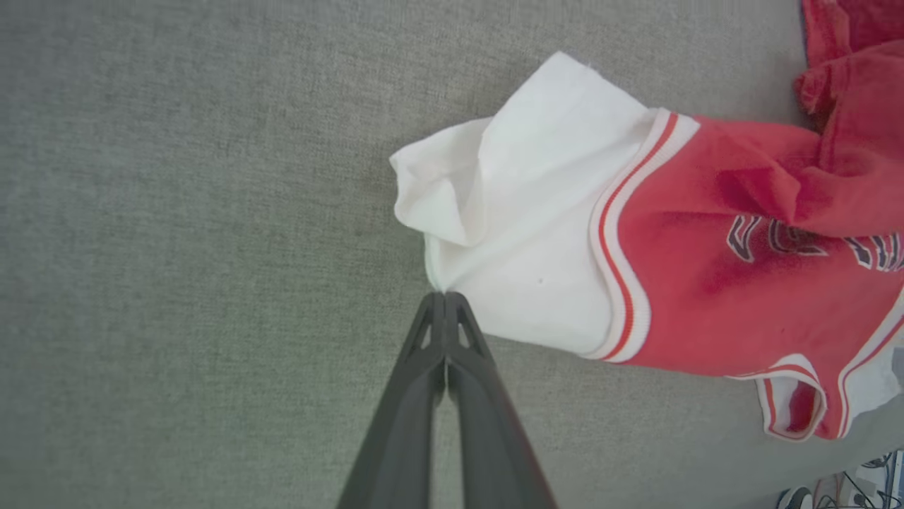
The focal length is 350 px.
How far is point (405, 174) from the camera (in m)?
0.120
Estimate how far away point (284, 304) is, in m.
0.121
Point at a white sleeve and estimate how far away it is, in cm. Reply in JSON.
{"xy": [508, 233], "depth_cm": 12.6}
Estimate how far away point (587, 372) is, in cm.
16.3
